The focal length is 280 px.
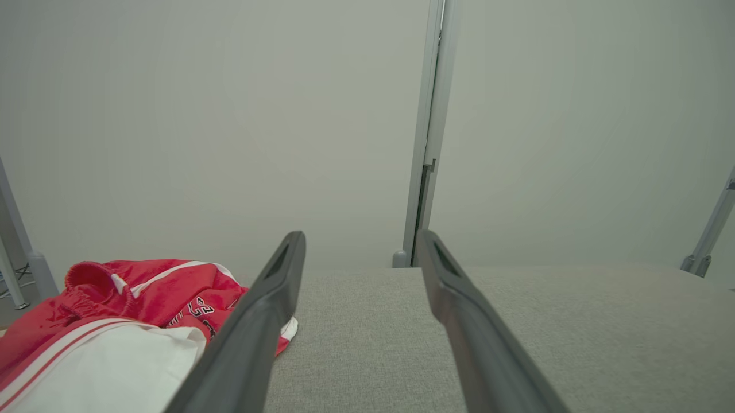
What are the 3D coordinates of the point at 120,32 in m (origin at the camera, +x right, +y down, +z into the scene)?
(-0.494, -0.372, 0.529)

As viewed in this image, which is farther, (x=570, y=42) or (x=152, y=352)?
(x=570, y=42)

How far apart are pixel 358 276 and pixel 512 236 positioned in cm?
58.1

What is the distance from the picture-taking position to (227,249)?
72.8 centimetres

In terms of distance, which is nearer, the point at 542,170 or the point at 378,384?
the point at 378,384

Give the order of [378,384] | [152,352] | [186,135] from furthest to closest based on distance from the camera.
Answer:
1. [186,135]
2. [378,384]
3. [152,352]

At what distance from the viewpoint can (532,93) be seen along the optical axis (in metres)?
0.678

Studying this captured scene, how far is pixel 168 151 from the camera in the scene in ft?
2.051

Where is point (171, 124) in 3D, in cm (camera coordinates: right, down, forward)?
(-43.3, -20.6, 60.6)

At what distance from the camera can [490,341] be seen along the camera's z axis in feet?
0.203

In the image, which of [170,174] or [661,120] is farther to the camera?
[661,120]

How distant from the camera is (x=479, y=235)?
805mm

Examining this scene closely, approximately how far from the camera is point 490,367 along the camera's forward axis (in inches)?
2.26

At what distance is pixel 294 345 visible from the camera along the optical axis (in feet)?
0.943

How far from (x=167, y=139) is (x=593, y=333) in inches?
32.85

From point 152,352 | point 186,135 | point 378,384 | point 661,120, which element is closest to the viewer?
point 152,352

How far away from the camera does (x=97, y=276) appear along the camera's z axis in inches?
11.12

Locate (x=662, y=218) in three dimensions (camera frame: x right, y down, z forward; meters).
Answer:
(0.953, 0.003, 0.861)

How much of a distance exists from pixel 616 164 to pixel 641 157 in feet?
0.269

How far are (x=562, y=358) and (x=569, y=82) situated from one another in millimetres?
692

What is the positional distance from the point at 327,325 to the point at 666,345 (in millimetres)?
398

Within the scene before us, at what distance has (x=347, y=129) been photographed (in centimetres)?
66.1

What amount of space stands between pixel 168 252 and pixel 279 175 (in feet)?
1.174
